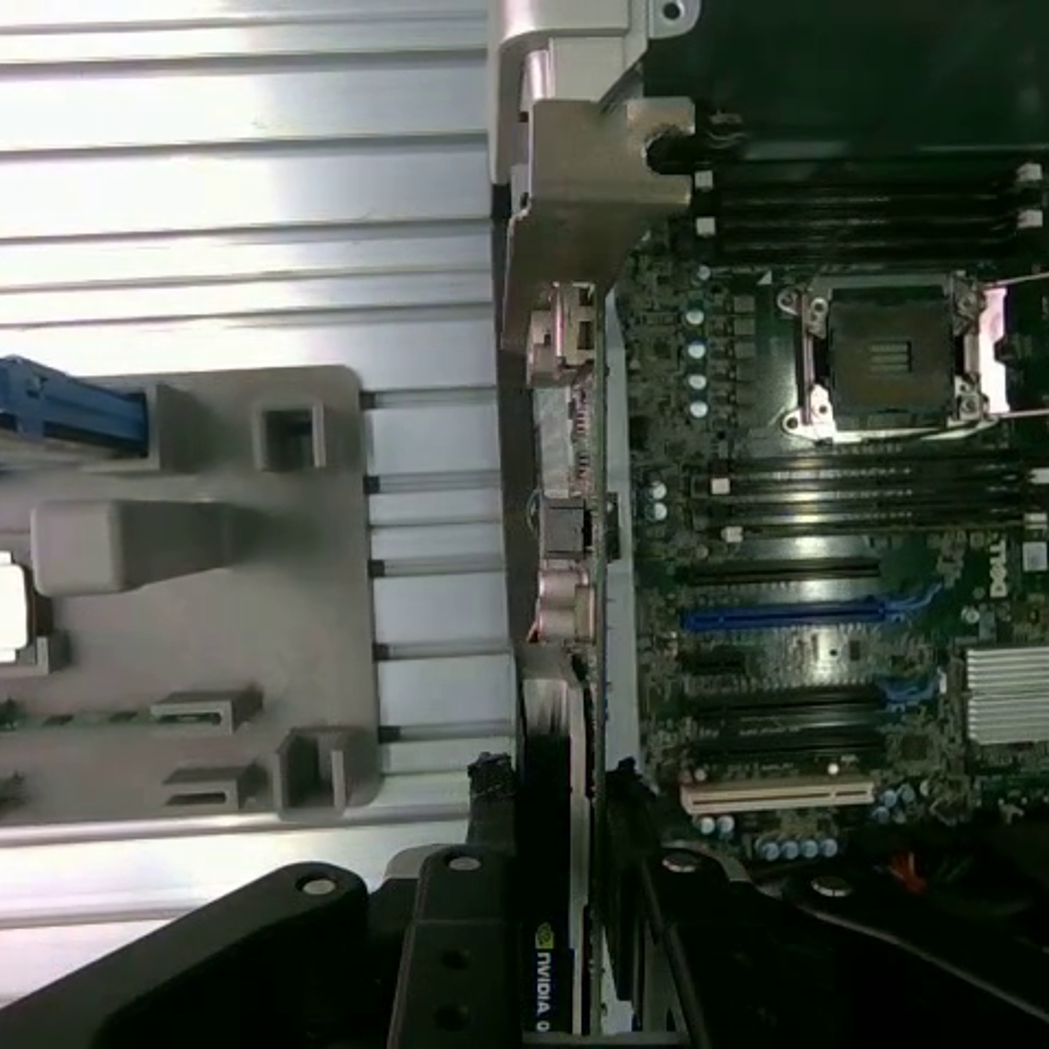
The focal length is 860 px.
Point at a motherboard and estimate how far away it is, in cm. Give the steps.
Position in the image: (905, 383)
Edge pixels: (901, 171), (901, 822)
Size in pixels = 822 - 171 = 651 px
Actual size ≈ 29.9 cm
Distance from the camera = focal length · actual size / size in pixels = 860 · 29.9 / 651 = 39.5 cm
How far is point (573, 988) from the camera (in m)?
0.135
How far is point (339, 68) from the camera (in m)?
0.402
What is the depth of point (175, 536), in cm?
32.8
